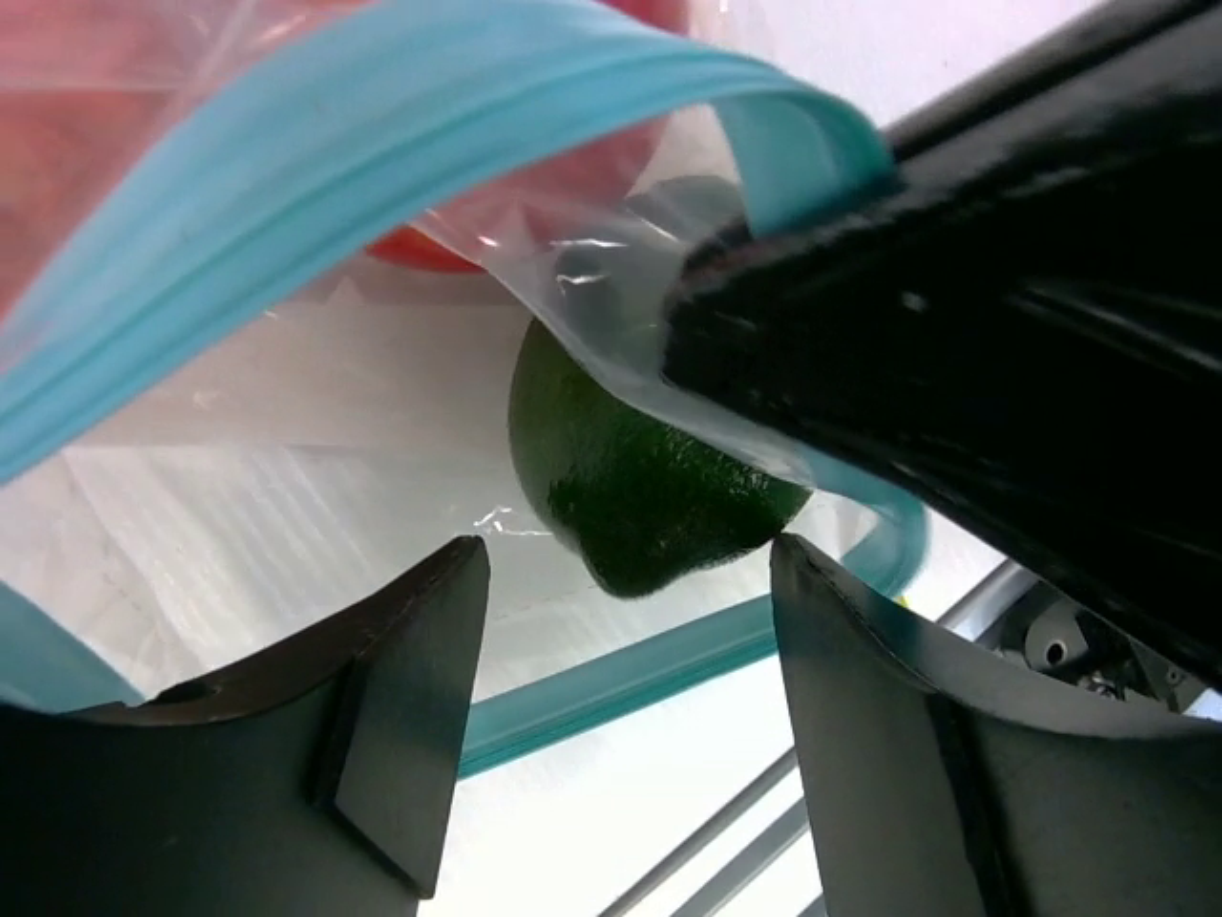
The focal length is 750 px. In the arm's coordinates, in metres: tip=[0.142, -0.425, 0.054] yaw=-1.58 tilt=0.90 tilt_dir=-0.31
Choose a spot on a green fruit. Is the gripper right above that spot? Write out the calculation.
Green fruit: pixel (646, 501)
Where the gripper would land: (625, 555)
Offset right in the picture ≈ -0.007 m, after correcting for the viewing angle (in raw pixels, the point is right of the landing spot)
Offset up in the picture ≈ 0.014 m
Picture right, in the arm's axes = (cos(yaw), sin(yaw)) = (cos(-1.58), sin(-1.58)) = (-0.009, -1.000)
Picture up, in the arm's axes = (-sin(yaw), cos(yaw)) = (1.000, -0.009)
Move = offset right · picture right + offset up · picture up = -0.007 · (-0.009, -1.000) + 0.014 · (1.000, -0.009) = (0.014, 0.007) m
New position = tip + move = (0.142, -0.425) + (0.014, 0.007) = (0.156, -0.418) m
Distance to move = √(0.014² + 0.007²) = 0.016 m
Lined up (within 0.02 m)? 0.016 < 0.02, so yes
